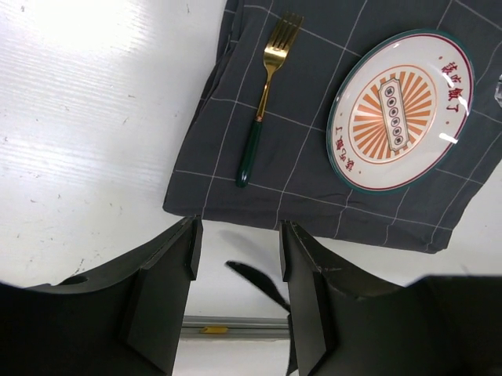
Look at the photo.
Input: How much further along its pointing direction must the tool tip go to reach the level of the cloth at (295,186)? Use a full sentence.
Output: Moving straight along its axis, the tool tip reaches the level of the cloth after 17.5 cm.
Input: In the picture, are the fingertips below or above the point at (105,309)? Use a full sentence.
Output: The fingertips appear above the point at (105,309) in the picture.
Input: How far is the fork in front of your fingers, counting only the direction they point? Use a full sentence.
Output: Only counting the approach direction, the fork is forward of the fingertip plane by 22.9 cm.
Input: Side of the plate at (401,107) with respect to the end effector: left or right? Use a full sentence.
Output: The plate lies to the gripper's right.
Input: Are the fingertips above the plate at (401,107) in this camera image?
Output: No.
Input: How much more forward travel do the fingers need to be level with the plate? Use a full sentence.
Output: Projected onto the approach axis, the distance from the fingertips to the plate comes to 24.0 cm.
